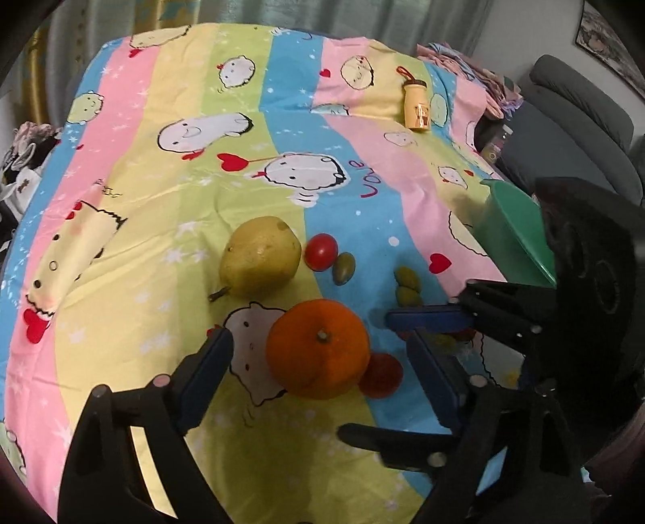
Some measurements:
[request] Measure point 524,246 to point 515,269, straight line. [centimetres] Roughly is fine.
[reply] 3
[request] If I'm looking through this camera, how far away is point 518,334? [centimetres] Roughly is fine.
[reply] 10
[request] Estimate the distance from the camera to point 144,110. [centimetres] Roughly is fine.
[reply] 31
[request] depth from camera for point 148,255
[centimetres] Roughly is fine.
[reply] 16
[request] When you look at this photo, can you tell me which of the two, point 524,246 or point 303,384, is positioned farther away from the camera that took it?
[reply] point 524,246
[request] Compute the depth of point 299,326 in camera coordinates. [centimetres] Roughly is fine.
[reply] 13
[request] Give me the depth of point 515,269. [centimetres] Roughly is fine.
[reply] 21
[request] What's the spatial distance between point 148,255 and point 144,110? [centimetres] Roughly is fine.
[reply] 39
